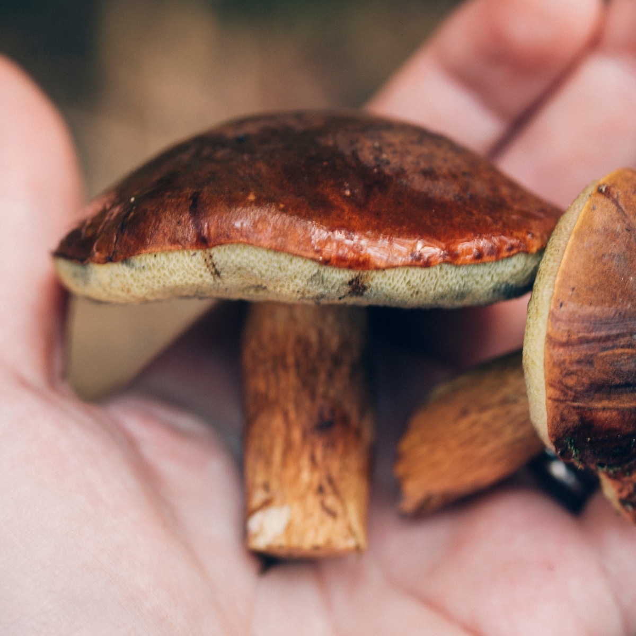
- Which is further into the scene, the spongy pore layer underside seen at (x=296, y=277) or the mushroom stem seen at (x=305, y=430)?
= mushroom stem
- How long would the reddish-brown cap seen at (x=310, y=219) be if I held it up to a ruler (inches)? Just the number.
= 2.7
- Not the length, the width: how wide is the mushroom stem seen at (x=305, y=430) (inches)? Just the number.
= 0.8
- What is the direct line distance between the spongy pore layer underside seen at (x=296, y=277) and the mushroom stem seen at (x=305, y=430) (inches)? Just the number.
= 1.5
- What is the longest measurement of the spongy pore layer underside seen at (x=296, y=277) (inches)? Just the number.
= 2.5
